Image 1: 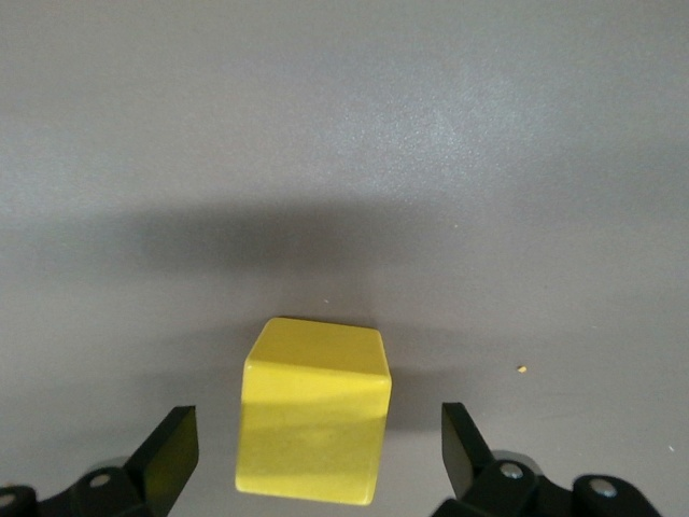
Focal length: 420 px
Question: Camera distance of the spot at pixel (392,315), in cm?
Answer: 17.7 cm.

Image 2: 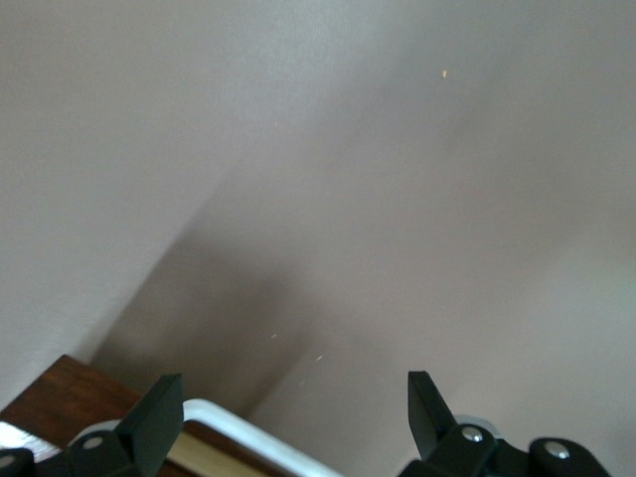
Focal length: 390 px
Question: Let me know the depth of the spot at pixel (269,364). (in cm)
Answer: 39.5 cm.

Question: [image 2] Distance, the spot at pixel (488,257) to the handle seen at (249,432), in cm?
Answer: 30.2 cm.

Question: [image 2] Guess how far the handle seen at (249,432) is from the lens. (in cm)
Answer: 25.6 cm.

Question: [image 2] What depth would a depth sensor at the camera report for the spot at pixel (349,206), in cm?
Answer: 38.1 cm.

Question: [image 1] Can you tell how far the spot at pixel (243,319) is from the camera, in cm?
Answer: 17.8 cm.

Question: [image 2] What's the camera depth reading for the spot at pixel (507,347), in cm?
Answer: 44.2 cm.

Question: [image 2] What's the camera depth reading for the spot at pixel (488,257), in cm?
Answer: 41.8 cm.

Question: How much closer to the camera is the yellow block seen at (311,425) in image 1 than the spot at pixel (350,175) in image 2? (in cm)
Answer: 23.8 cm.

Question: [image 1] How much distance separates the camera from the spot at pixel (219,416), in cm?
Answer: 18.6 cm.

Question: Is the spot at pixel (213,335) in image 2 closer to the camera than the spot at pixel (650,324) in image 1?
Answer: Nope.

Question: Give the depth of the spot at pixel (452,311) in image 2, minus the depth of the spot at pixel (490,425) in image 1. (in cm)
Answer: 23.6 cm.

